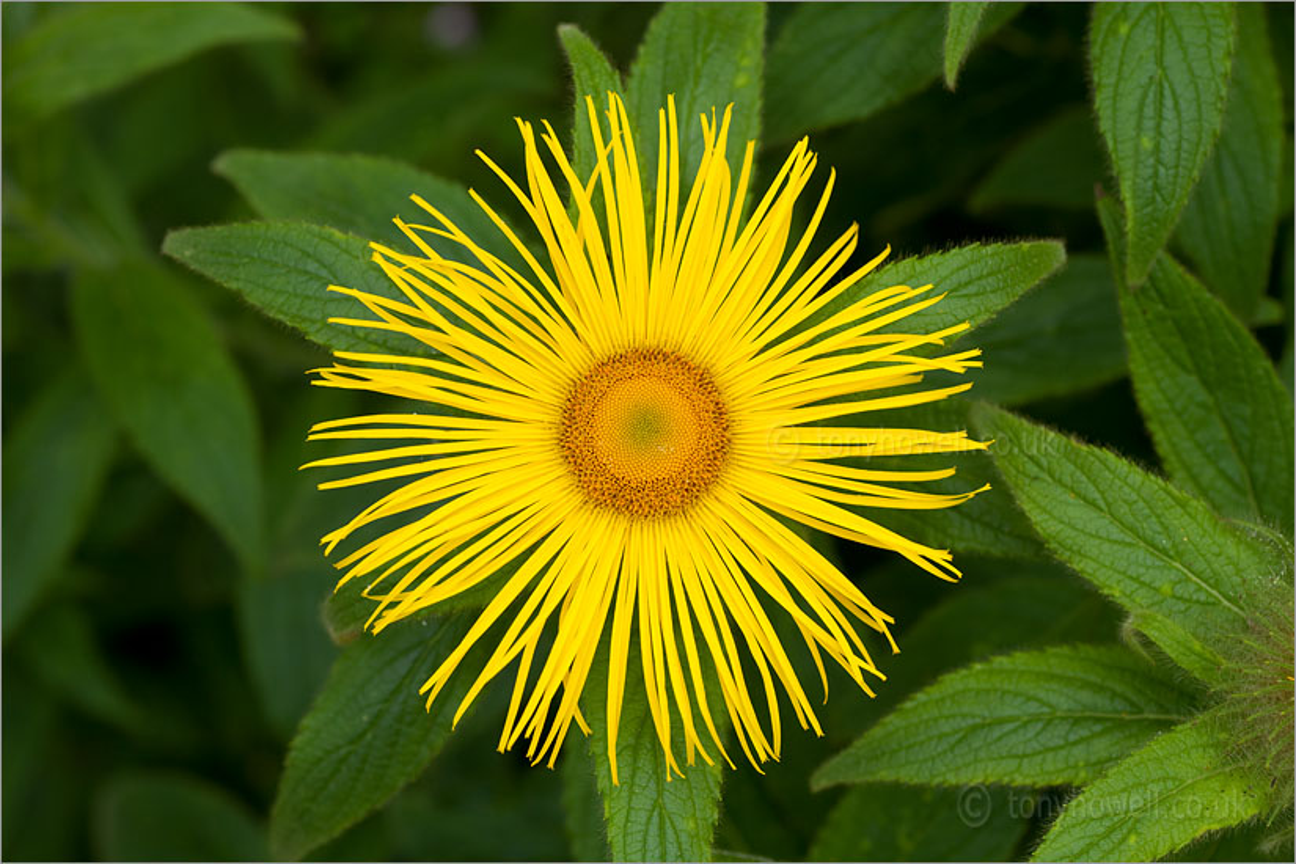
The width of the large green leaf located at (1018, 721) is 16 millimeters.
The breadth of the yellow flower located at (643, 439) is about 82 millimeters.
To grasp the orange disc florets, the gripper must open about 21 millimeters.
